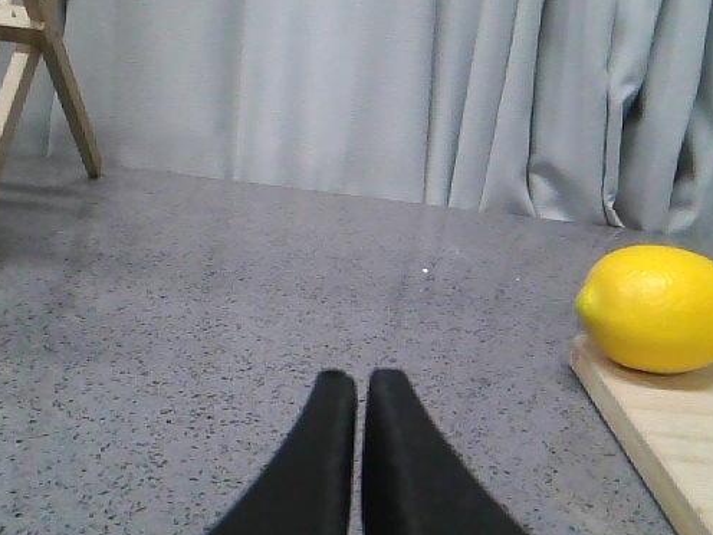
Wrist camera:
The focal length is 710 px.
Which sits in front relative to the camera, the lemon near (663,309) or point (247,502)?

point (247,502)

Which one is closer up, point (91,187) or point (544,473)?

point (544,473)

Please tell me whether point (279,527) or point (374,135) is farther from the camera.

point (374,135)

